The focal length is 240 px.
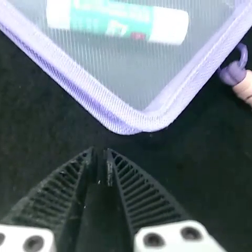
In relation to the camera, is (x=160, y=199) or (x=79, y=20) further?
(x=79, y=20)

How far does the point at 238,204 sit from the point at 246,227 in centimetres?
1.8

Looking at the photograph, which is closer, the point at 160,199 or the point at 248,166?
the point at 160,199

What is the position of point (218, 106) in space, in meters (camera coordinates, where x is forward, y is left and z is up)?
(0.179, -0.068, 0.015)

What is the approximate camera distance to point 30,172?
14.8cm

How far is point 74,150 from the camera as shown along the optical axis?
155 millimetres

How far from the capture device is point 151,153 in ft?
0.542

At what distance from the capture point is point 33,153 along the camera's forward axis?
150 millimetres

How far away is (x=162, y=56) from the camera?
0.502 feet

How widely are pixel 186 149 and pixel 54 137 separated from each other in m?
0.091

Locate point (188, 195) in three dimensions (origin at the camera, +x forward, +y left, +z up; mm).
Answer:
(167, -43, -48)

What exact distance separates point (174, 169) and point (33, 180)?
93 mm

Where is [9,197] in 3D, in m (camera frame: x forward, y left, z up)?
(0.144, 0.072, -0.044)

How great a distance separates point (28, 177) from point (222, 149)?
135 mm

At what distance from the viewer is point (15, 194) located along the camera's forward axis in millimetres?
145

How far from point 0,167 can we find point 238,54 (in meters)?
0.185

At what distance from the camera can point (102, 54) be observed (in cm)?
14.4

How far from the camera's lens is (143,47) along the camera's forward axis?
5.87 inches

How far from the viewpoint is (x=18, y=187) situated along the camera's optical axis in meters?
0.146

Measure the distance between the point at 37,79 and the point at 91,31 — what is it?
47 millimetres

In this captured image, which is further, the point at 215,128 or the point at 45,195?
the point at 215,128
